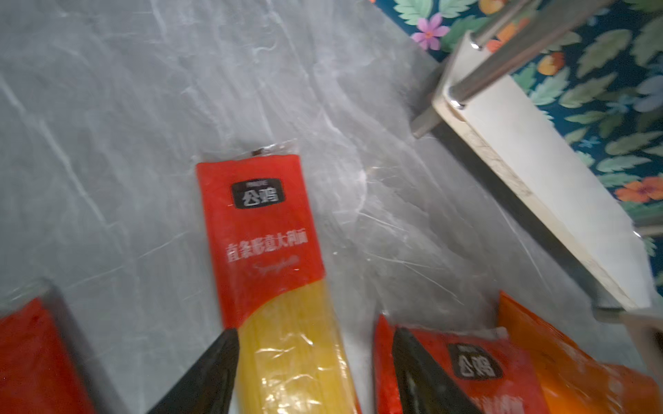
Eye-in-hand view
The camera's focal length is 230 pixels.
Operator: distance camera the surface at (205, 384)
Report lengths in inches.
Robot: 2.7 inches
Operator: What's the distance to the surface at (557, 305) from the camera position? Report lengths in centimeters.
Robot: 37.7 centimeters
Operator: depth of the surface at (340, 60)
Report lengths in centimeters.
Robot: 31.6 centimeters
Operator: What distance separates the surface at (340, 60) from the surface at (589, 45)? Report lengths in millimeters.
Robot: 430 millimeters
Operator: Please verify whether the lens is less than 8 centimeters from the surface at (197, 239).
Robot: no
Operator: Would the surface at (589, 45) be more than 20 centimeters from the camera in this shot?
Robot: yes
